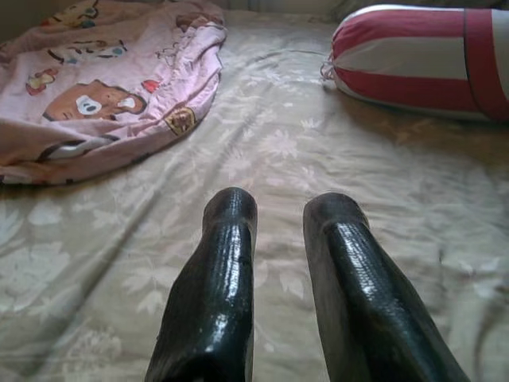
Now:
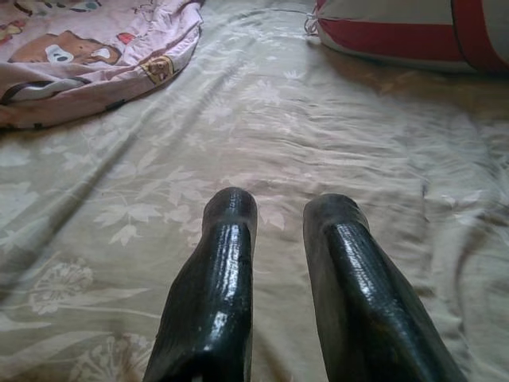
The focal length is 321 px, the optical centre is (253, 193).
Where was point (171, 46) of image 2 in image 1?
[192, 97]
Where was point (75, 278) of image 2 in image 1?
[104, 349]
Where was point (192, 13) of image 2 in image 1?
[212, 59]
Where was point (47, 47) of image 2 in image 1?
[77, 98]
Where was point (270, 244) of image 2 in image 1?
[290, 314]
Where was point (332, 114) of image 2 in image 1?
[349, 168]
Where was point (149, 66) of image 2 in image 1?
[172, 119]
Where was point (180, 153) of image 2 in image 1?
[202, 211]
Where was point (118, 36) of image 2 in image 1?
[142, 83]
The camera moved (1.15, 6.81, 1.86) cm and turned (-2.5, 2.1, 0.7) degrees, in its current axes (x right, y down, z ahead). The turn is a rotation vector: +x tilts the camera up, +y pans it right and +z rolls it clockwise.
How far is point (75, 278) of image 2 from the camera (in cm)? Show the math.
In image 1: (104, 349)
Lens distortion: small
With the camera's turn undone = (104, 349) rotated by (2.5, -2.1, -0.7) degrees = (94, 336)
Disparity in y = 336 - 278 = 58 px
Pixels from centre = 336 - 193 = 143 px
Depth = (focal length × move down - pixels from centre × move ahead) / disparity = (321 × 6.81 - 143 × 1.86) / 58 = (2186.01 - 265.98) / 58 = 1920.03 / 58 = 33.1 cm
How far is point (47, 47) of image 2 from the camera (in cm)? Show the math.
In image 1: (77, 98)
Lens distortion: small
With the camera's turn undone = (77, 98) rotated by (2.5, -2.1, -0.7) degrees = (57, 83)
Disparity in y = 83 - 47 = 36 px
Pixels from centre = 83 - 193 = -110 px
Depth = (focal length × move down - pixels from centre × move ahead) / disparity = (321 × 6.81 - (-110) × 1.86) / 36 = (2186.01 - (-204.6)) / 36 = 2390.61 / 36 = 66.4 cm
